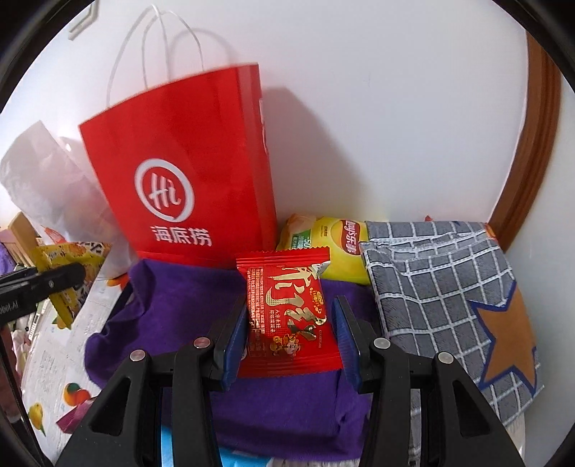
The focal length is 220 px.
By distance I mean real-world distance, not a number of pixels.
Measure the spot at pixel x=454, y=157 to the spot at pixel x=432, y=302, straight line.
About 23.2 centimeters.
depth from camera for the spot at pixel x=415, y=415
About 12.5 centimeters.
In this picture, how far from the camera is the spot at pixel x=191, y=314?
About 26.6 centimeters.
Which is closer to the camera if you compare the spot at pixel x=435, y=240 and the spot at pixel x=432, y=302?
The spot at pixel x=432, y=302.
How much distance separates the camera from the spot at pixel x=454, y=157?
About 26.8 centimeters.
